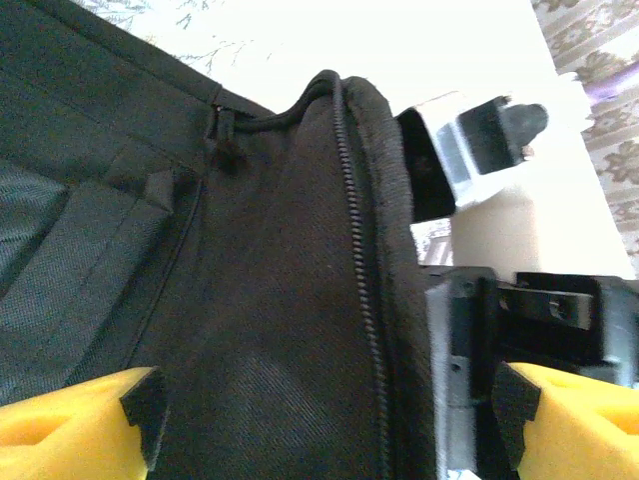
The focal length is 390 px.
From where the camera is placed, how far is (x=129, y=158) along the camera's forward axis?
225mm

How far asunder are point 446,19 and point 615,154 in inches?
13.62

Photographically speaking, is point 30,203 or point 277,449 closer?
point 277,449

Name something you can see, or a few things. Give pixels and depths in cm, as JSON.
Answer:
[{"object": "large black fabric backpack", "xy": [271, 320], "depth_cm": 11.4}]

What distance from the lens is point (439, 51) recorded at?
464mm

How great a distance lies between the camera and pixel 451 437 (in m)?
0.117

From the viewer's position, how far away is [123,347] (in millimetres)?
204

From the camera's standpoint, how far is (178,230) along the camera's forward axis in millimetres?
233

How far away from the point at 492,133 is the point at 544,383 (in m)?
0.083

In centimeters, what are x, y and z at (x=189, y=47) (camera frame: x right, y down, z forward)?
(-11.5, -16.6, 33.2)

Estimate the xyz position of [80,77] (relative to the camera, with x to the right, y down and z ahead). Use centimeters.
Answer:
(-14.0, -9.4, 22.2)

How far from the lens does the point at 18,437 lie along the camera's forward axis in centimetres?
6.8

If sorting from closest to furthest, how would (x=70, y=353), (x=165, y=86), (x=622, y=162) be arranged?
1. (x=70, y=353)
2. (x=165, y=86)
3. (x=622, y=162)

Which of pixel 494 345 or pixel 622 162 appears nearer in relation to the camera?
pixel 494 345

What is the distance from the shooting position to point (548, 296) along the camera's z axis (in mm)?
115

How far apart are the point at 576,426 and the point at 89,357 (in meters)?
0.206

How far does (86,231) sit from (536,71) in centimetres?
59.2

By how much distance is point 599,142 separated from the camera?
60.1cm
